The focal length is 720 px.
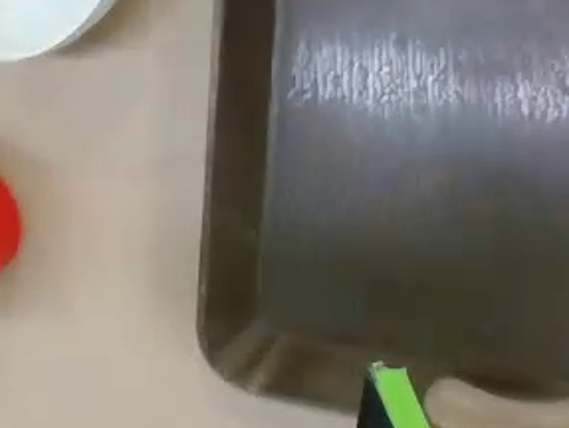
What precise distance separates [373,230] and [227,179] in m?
0.07

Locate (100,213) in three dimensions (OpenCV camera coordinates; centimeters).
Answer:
(-9.0, 0.0, 34.5)

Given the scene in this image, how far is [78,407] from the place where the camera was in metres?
0.37

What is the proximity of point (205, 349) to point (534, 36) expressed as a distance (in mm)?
191

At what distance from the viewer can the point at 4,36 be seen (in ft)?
1.02

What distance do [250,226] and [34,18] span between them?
0.489 feet

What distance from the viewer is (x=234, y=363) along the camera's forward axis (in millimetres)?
313

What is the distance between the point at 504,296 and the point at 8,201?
0.804ft

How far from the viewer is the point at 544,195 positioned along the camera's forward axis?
289 millimetres

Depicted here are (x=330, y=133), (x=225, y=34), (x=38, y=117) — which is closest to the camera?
(x=225, y=34)

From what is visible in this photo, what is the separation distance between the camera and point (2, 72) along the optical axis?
34.4 cm

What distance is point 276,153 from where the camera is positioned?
0.31 meters

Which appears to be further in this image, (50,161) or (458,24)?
(50,161)

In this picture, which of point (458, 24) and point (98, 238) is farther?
point (98, 238)

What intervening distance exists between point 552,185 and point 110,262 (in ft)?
0.69

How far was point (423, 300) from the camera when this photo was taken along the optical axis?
31.0 cm

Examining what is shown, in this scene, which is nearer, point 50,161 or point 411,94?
point 411,94

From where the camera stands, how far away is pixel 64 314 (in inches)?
14.20

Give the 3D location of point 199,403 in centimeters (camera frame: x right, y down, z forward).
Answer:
(-4.1, 9.5, 35.0)

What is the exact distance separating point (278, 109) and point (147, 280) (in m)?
0.11

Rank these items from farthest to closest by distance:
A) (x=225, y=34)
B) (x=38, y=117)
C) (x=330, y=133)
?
(x=38, y=117) > (x=330, y=133) > (x=225, y=34)

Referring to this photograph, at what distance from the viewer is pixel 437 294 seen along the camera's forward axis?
0.31 meters

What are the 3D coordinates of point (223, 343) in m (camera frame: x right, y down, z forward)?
(-0.026, 0.057, 0.314)
